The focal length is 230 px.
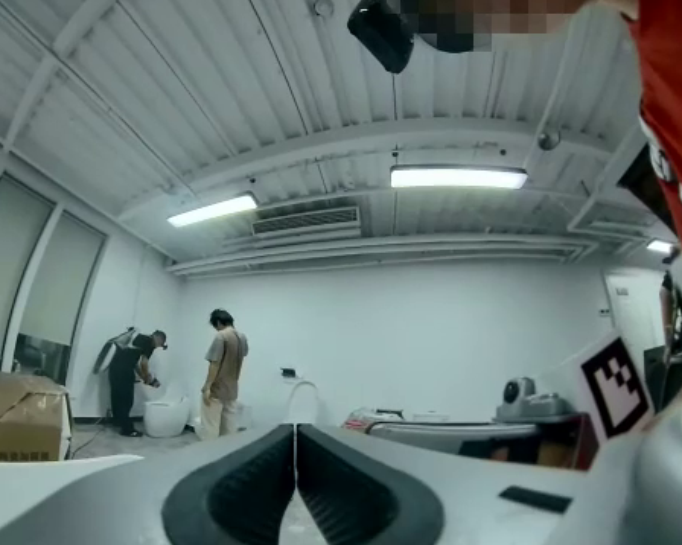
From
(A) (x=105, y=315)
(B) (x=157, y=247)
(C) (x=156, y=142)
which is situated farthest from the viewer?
(B) (x=157, y=247)

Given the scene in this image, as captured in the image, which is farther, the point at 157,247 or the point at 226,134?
the point at 157,247

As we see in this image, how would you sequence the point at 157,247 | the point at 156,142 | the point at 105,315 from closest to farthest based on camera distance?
the point at 156,142, the point at 105,315, the point at 157,247

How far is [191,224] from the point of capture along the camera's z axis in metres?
2.884

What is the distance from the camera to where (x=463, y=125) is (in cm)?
167.5

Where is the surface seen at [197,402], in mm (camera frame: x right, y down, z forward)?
(-2102, 1941, 2635)

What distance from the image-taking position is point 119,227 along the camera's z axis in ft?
8.139

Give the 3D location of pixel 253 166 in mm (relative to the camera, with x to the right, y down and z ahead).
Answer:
(-765, -1003, 1961)

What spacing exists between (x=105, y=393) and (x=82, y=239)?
2.202 metres

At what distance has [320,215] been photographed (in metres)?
2.633

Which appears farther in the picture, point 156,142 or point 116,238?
point 116,238

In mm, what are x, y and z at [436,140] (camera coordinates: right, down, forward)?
(794, -1068, 1782)

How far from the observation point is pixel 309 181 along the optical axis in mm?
2417

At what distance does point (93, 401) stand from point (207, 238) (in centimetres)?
295.4

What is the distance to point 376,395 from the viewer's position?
2.493 m

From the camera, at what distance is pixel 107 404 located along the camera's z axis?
1.757 meters

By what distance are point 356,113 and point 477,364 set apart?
9.310ft

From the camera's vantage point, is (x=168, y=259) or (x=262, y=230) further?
(x=168, y=259)

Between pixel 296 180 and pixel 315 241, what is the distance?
2.668ft

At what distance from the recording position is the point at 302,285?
126.79 inches

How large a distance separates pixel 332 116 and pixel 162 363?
4.136m

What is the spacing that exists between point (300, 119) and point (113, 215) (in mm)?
2780

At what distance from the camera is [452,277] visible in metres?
2.968
